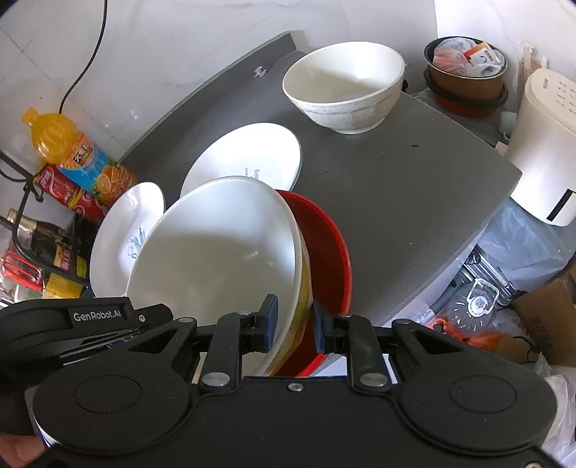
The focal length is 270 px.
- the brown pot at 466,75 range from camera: 440 mm.
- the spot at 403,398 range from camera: 47 mm.
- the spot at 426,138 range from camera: 273 mm.
